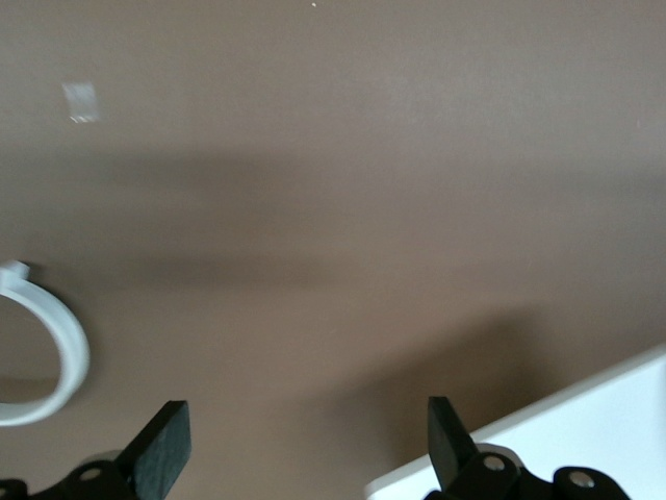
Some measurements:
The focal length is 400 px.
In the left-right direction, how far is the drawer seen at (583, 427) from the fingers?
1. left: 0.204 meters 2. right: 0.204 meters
2.

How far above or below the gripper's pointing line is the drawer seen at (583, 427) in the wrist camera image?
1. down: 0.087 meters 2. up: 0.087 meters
1.

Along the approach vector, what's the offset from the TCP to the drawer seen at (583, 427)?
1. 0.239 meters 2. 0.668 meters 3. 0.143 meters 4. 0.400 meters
3.

